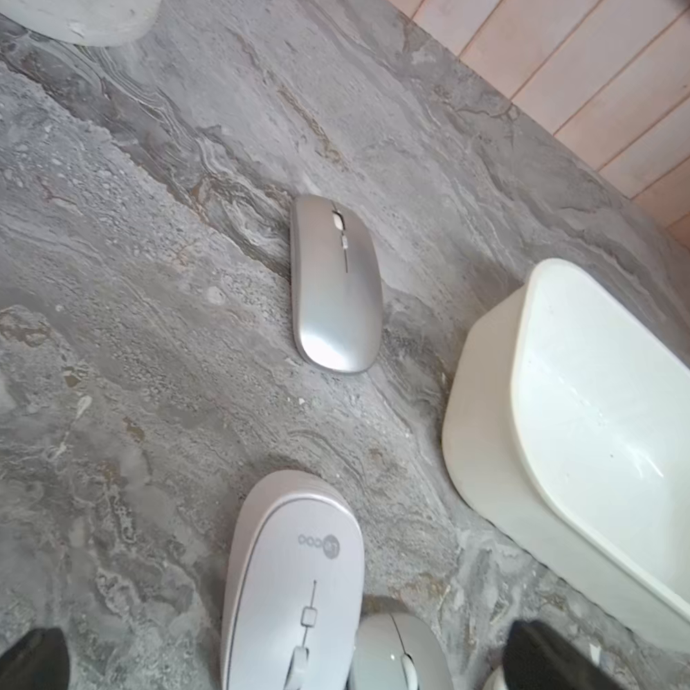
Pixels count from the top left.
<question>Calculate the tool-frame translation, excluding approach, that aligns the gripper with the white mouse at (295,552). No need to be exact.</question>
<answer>Right 4 mm; down 56 mm.</answer>
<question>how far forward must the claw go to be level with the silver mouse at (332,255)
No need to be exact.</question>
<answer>198 mm.</answer>
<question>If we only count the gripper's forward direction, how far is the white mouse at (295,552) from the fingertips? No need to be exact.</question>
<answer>75 mm.</answer>
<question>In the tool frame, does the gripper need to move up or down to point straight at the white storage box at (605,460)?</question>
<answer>Down.</answer>
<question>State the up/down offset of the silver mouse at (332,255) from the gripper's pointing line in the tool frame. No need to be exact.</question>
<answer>Up 27 mm.</answer>
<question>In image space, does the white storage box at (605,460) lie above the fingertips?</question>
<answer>Yes.</answer>
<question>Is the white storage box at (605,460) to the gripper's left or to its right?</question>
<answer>Right.</answer>
